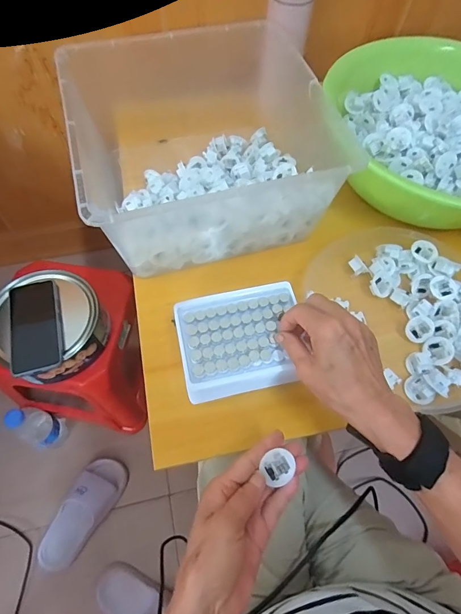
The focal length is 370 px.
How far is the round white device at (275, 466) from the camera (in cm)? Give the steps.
Edge pixels: (277, 447), (277, 488)
True span: about 3.6 cm
Span in pixels = 488 - 447 = 41 px
Distance from the camera = focal length * true span / span in pixels = 370 * 3.6 / 41 = 32.5 cm
